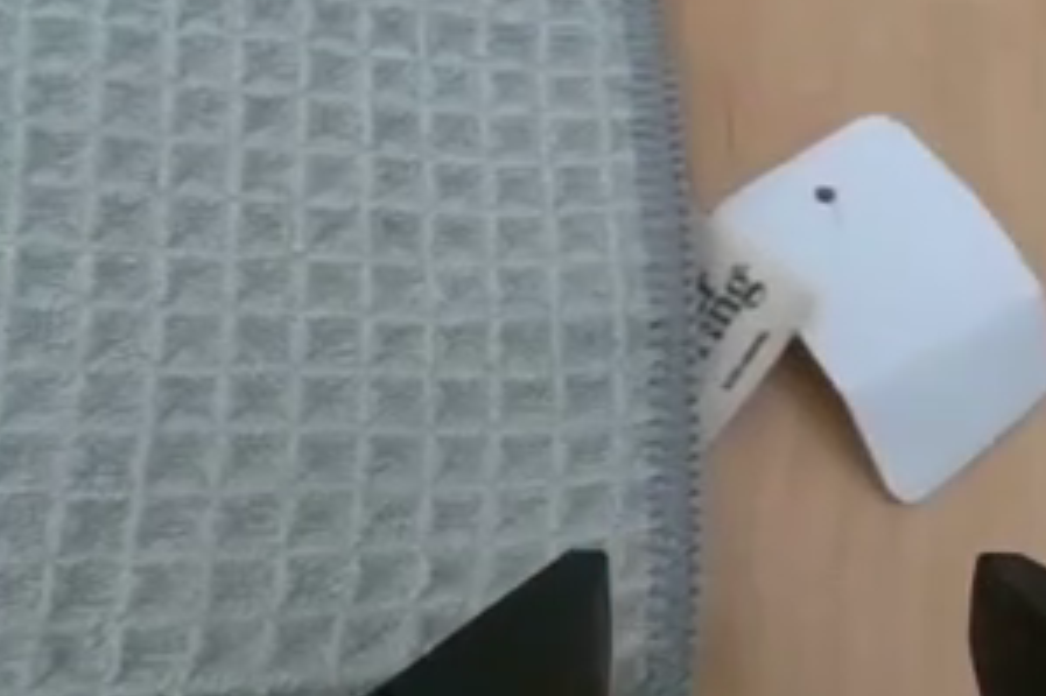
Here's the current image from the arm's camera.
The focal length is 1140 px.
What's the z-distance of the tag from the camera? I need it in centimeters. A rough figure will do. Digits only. 15
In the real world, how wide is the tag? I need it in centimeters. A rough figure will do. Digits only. 5
